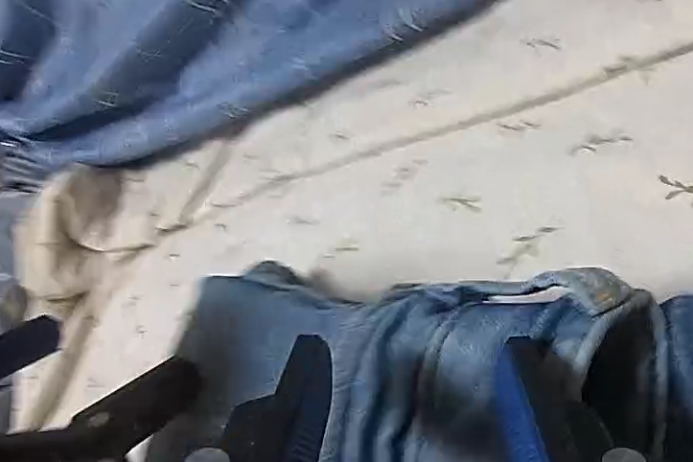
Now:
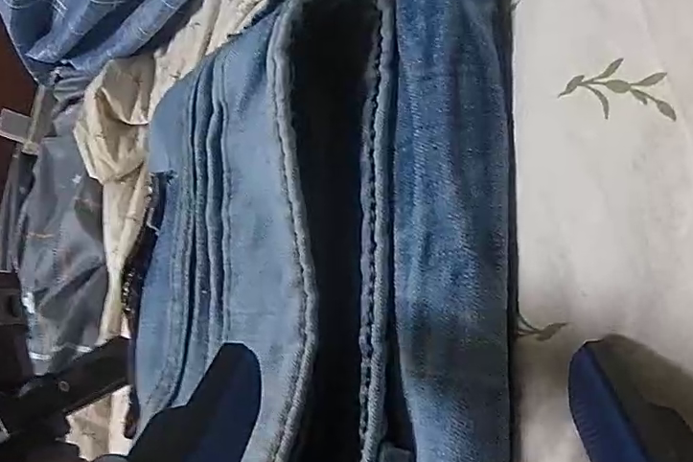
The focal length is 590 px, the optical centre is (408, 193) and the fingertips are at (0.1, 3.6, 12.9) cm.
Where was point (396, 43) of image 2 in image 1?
[675, 389]
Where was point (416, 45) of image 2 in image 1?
out of view
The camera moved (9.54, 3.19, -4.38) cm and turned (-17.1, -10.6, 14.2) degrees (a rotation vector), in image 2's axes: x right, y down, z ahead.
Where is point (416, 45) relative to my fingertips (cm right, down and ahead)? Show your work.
Same point in image 1: out of view, so can't triangulate
Depth ~ 15.2 cm
Right of the camera = (x - centre x) * depth / focal length = (416 - 408) * 15.2 / 590 = 0.2 cm
Down from the camera = (y - centre y) * depth / focal length = (45 - 193) * 15.2 / 590 = -3.8 cm
Offset = (right, down, depth) - fingertips = (0.2, -3.8, 15.2) - (0.1, 3.6, 12.9) = (0.1, -7.4, 2.3) cm
If I closed now, would that point be between the fingertips? no
